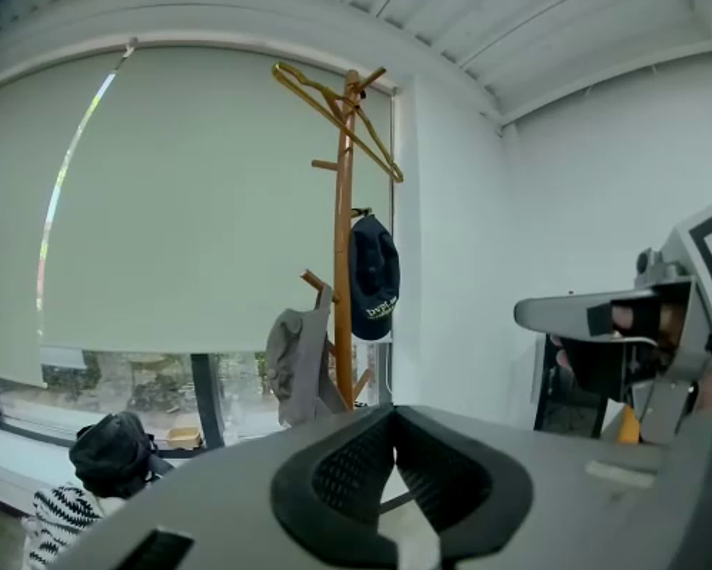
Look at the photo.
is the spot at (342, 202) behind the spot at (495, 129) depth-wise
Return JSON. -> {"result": false}
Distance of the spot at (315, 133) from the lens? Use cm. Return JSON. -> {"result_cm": 102.7}
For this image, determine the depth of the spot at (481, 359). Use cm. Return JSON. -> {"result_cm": 112.8}
